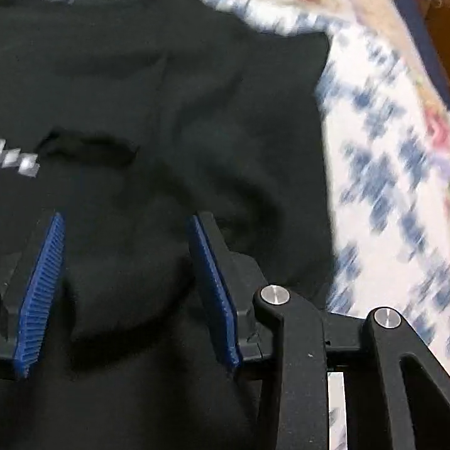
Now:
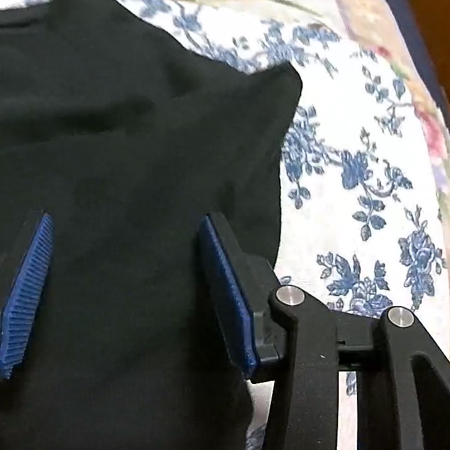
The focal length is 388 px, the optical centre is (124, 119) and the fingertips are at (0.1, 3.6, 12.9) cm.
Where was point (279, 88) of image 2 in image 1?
[309, 50]
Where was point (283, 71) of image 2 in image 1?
[318, 35]
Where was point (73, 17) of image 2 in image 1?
[162, 1]
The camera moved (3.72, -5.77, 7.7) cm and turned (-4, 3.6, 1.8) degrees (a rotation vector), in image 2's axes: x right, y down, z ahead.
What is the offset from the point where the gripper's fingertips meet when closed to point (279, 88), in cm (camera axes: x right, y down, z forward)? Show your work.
In image 1: (309, 50)
Lens distortion: too large to triangulate
Depth: about 15.1 cm
Right of the camera: about 6.4 cm
Down from the camera: about -1.3 cm
From the fingertips = (right, down, depth) - fingertips = (6.4, -1.3, 15.1) - (0.1, 3.6, 12.9) = (6.3, -4.9, 2.2) cm
If I closed now, would that point be between the fingertips? no
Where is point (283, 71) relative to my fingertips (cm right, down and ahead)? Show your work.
In image 1: (318, 35)
Lens distortion: too large to triangulate
Depth: about 15.7 cm
Right of the camera: about 6.9 cm
Down from the camera: about -2.1 cm
From the fingertips = (right, down, depth) - fingertips = (6.9, -2.1, 15.7) - (0.1, 3.6, 12.9) = (6.8, -5.7, 2.8) cm
If I closed now, would that point be between the fingertips? no
